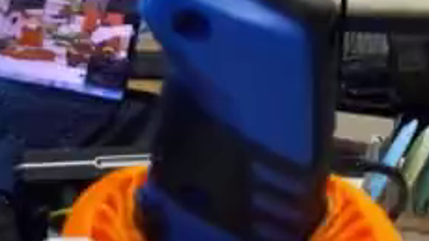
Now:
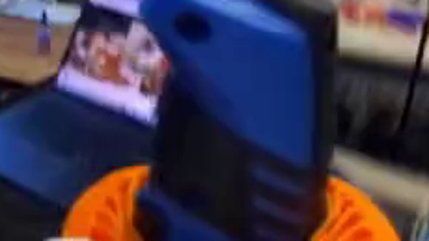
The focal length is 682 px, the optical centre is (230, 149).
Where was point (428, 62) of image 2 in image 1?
[352, 5]
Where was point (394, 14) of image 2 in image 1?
out of view
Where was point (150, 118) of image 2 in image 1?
[81, 88]
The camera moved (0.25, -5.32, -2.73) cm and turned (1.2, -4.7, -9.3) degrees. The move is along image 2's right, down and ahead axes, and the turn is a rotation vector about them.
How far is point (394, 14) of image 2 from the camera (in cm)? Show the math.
In image 1: out of view, so can't triangulate
Depth: about 261.4 cm
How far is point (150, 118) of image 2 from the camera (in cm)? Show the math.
In image 1: (81, 88)
Lens distortion: small
With the camera's turn undone = (81, 88) rotated by (-1.2, 4.7, 9.3) degrees = (149, 85)
Disparity in y = 85 - 118 = -33 px
Pixels from centre = 85 - 149 = -64 px
Depth = (focal length * move down - pixels from centre * move ahead) / disparity = (682 * (-5.32) - (-64) * (-2.73)) / (-33) = (-3628.24 - 174.72) / (-33) = -3802.96 / (-33) = 115.2 cm
